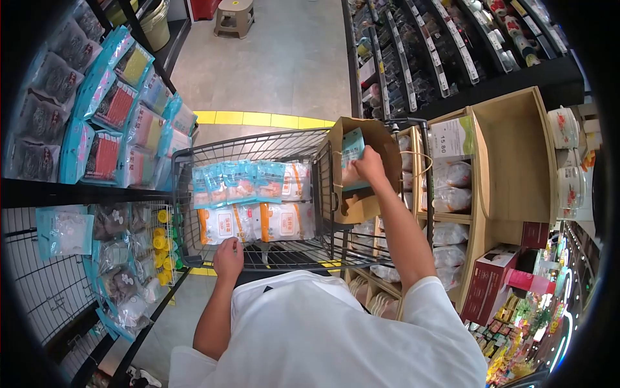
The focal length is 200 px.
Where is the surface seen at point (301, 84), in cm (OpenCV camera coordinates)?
(-1.7, -82.4, 136.4)

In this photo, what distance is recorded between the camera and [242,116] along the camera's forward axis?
49.20 inches

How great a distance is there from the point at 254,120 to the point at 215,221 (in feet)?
2.65

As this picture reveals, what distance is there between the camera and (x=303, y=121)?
1358 millimetres

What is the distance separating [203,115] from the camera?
116.6 centimetres

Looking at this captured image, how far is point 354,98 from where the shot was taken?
1407 millimetres

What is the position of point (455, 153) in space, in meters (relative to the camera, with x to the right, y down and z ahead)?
(0.540, -0.140, 0.545)

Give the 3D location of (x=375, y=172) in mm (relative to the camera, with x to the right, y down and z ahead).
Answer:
(165, -46, 439)

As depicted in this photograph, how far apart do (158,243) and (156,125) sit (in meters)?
0.53

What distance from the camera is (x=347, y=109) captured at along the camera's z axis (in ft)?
4.74

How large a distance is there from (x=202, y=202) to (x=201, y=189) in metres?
0.05

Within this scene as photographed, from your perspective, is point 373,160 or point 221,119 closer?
point 373,160

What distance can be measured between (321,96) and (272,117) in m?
0.43

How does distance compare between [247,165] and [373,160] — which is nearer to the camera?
[373,160]

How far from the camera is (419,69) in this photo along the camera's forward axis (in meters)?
0.78

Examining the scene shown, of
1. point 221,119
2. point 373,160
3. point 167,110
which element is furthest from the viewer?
point 221,119

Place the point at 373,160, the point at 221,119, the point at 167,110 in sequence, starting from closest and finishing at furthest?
1. the point at 373,160
2. the point at 167,110
3. the point at 221,119

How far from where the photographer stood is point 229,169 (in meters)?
0.72

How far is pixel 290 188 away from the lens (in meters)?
0.85

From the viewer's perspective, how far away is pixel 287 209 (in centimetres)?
83.9

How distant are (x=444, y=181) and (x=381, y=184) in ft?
1.41

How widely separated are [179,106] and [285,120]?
0.74 meters
